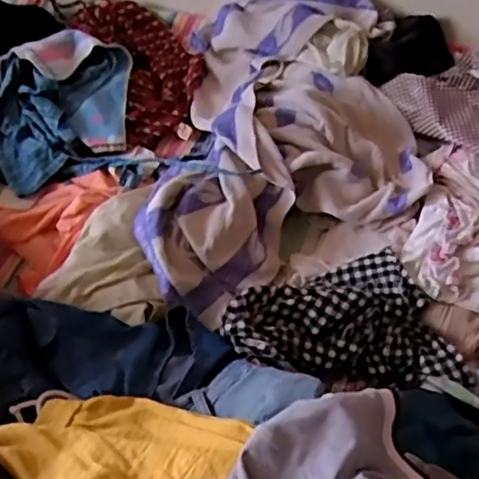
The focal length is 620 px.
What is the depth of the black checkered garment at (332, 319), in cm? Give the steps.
Endpoints: (220, 333), (444, 338)
Real size ≈ 30.9 cm
Size in the image = √((444 - 220)² + (338 - 333)²) = 224 px
Distance = focal length × real size / size in the image = 620 × 30.9 / 224 = 85.5 cm
